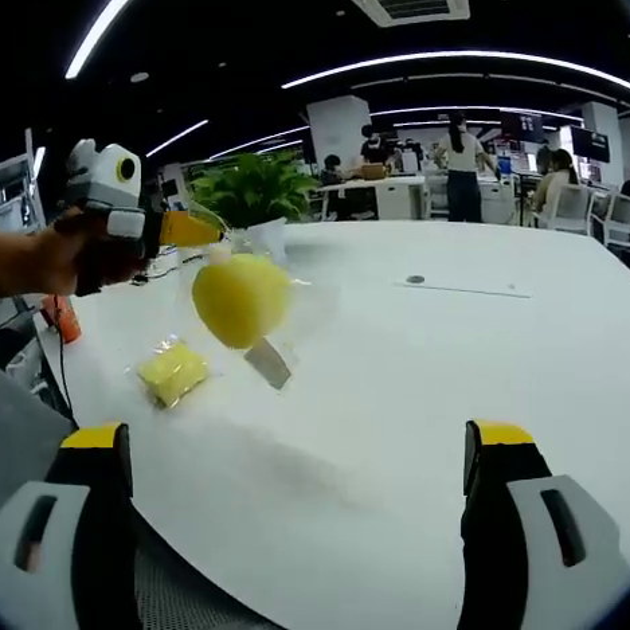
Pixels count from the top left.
Relative to the round yellow silicone block seen at (239, 293), does the potted plant seen at (255, 194) belong to the background or the foreground of the shot?
a. the background
b. the foreground
a
If the true camera distance of the round yellow silicone block seen at (239, 293) were mistakenly recorded as the distance of the potted plant seen at (255, 194), would the recorded value for the potted plant seen at (255, 194) be too high or too low?
a. too low
b. too high
a
Calling sorted(objects, key=lambda o: o.y) on pixel coordinates with y pointing down, which is last, the round yellow silicone block seen at (239, 293) or the potted plant seen at (255, 194)?
a. the potted plant
b. the round yellow silicone block
b
Turn the image upside down: which of the round yellow silicone block seen at (239, 293) or the potted plant seen at (255, 194) would now appear lower?
a. the potted plant
b. the round yellow silicone block
a
